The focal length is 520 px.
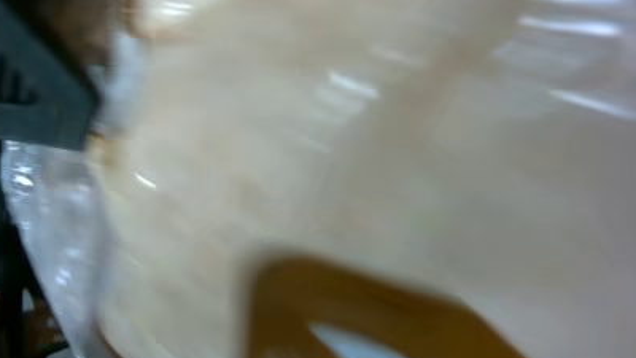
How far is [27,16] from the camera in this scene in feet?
0.325

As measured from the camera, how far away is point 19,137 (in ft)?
0.367

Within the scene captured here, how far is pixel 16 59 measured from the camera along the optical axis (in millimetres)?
103

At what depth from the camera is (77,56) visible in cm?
10.5

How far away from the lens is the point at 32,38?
99mm

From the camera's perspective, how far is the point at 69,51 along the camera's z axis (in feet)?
0.341

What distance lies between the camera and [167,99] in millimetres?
115

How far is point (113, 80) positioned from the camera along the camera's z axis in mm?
109
